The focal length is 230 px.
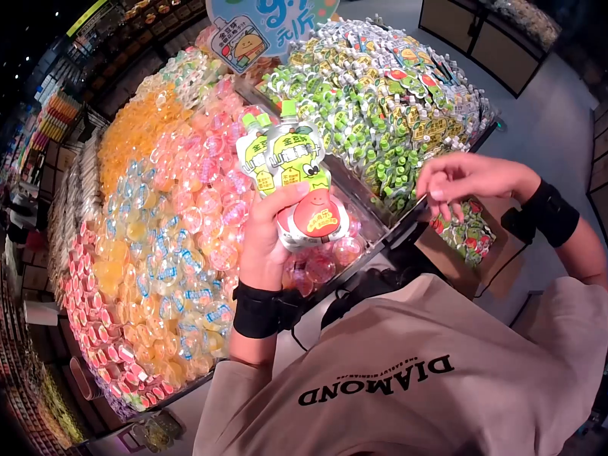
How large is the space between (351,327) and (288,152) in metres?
0.315

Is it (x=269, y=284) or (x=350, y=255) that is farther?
(x=350, y=255)

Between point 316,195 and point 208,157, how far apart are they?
48.4 cm

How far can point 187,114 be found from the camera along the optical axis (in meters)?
0.768

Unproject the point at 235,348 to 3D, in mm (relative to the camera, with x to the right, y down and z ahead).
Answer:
(-118, 203, 346)

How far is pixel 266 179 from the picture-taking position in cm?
25.7

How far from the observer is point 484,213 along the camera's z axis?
0.755 m

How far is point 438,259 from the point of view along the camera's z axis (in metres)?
0.684

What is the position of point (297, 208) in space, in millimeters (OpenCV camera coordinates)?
(-7, -21, 254)

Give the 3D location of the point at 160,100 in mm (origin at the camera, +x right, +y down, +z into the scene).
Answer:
(-663, -581, 806)

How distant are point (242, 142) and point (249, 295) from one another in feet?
0.672

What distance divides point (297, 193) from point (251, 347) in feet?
0.866

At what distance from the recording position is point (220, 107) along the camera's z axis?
64.9 centimetres

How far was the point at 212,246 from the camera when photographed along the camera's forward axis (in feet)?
1.823

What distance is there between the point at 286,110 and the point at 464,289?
75.6cm

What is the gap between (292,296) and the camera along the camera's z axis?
31.8 centimetres

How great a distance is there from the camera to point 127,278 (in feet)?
1.875

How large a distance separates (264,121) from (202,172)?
16.02 inches

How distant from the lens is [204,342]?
537 mm
